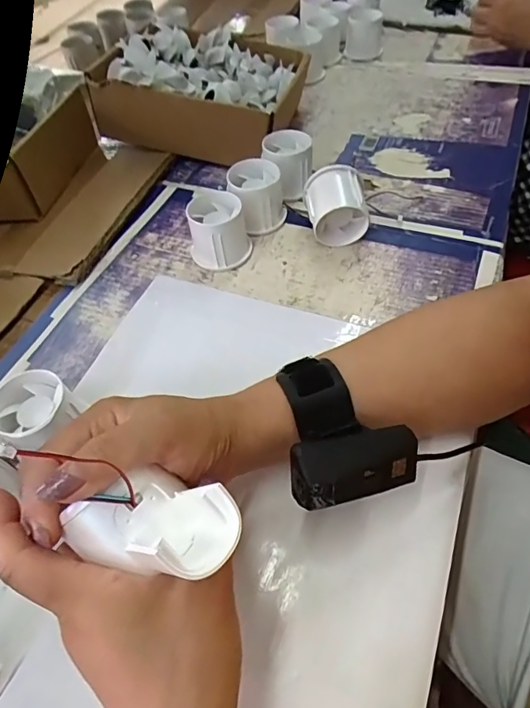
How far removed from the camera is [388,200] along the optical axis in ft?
1.55

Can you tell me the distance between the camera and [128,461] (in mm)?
206

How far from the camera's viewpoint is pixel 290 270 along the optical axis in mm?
424

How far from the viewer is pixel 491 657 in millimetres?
380

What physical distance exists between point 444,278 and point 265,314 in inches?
6.29

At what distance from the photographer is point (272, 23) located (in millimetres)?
683

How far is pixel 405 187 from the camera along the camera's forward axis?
0.48 meters

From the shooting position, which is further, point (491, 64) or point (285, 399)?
point (491, 64)

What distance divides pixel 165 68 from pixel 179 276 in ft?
0.77

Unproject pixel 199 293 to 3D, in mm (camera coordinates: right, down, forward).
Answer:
(-59, -55, 416)

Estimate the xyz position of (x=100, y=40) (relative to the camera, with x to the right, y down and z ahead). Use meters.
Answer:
(-0.266, -0.504, 0.742)

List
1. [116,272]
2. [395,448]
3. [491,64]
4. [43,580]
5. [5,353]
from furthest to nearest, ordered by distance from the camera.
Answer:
[491,64]
[116,272]
[5,353]
[395,448]
[43,580]

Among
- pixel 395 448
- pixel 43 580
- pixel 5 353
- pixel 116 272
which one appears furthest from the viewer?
pixel 116 272

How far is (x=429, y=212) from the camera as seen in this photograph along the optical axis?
460mm

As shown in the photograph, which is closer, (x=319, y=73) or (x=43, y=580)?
(x=43, y=580)

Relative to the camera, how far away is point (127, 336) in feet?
1.29

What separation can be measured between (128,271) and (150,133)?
7.27 inches

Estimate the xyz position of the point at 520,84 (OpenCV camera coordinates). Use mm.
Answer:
(345, -363, 621)

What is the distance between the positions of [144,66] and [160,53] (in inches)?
2.64

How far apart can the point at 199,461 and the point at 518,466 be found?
1.203ft

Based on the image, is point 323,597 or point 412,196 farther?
point 412,196

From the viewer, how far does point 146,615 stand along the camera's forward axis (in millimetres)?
189

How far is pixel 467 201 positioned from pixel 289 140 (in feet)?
0.63
